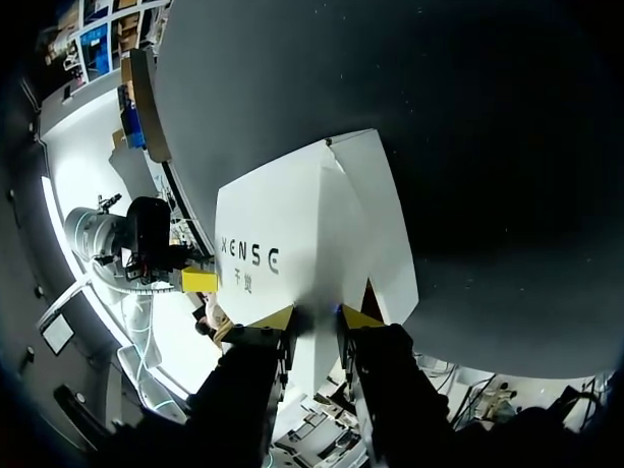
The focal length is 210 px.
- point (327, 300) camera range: 108 mm
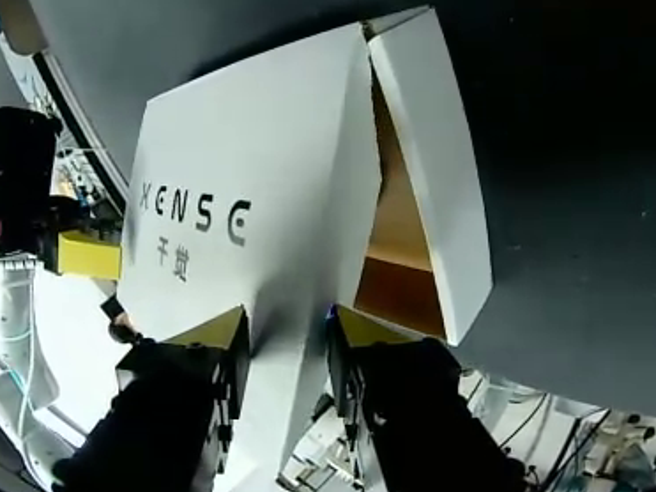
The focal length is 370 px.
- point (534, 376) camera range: 208 mm
